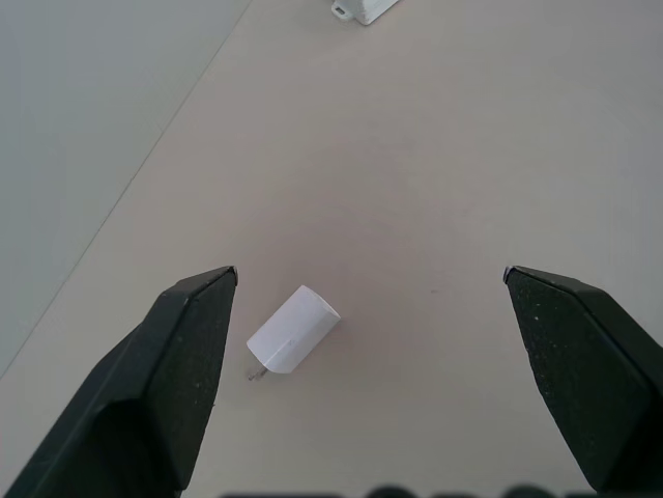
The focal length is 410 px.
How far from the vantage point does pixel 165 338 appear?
2.56 inches

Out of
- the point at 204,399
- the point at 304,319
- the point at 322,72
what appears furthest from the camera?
the point at 322,72

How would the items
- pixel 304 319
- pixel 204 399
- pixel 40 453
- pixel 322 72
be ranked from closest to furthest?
pixel 40 453, pixel 204 399, pixel 304 319, pixel 322 72

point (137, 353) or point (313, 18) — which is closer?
point (137, 353)

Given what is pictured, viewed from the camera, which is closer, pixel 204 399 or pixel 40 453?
pixel 40 453

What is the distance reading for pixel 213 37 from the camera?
1.276 feet

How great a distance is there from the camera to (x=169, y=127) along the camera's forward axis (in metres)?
0.360

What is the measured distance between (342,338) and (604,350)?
0.175 meters

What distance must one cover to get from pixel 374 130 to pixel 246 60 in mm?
151

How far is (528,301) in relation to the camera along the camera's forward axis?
0.305ft

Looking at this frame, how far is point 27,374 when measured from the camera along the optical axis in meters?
0.320

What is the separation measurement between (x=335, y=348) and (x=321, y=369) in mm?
14

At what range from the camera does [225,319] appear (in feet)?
0.314

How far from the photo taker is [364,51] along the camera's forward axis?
1.030 feet

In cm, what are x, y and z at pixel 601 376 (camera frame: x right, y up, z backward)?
(4.5, -2.1, -6.8)

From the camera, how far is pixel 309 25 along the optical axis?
34.7 cm

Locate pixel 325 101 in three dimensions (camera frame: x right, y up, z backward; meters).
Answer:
(-0.004, 0.111, -0.308)

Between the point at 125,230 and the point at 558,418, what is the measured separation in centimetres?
33.2

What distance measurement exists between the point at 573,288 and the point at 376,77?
0.260 metres

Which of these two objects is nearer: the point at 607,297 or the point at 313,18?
the point at 607,297

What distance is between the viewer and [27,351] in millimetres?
328

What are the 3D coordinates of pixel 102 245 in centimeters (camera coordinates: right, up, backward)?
(-18.8, 0.4, -33.8)
